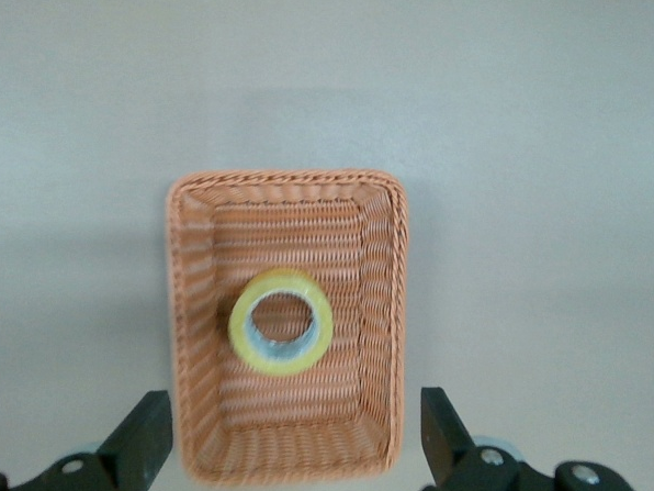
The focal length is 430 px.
Operator: camera to the spot at 311,290 distance pls
Robot: 18.4 inches
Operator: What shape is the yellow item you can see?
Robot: It is a round ring with a hole in the middle.
Operator: From where this photo was taken, how far away is the basket located at 380,305?
Robot: 18.6 inches
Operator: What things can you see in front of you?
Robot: I can see a basket with a roll of yellow tape in it on a pale surface, plus my black gripper fingers.
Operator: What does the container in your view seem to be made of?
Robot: It seems to be made of woven wicker or a wicker-like plastic.
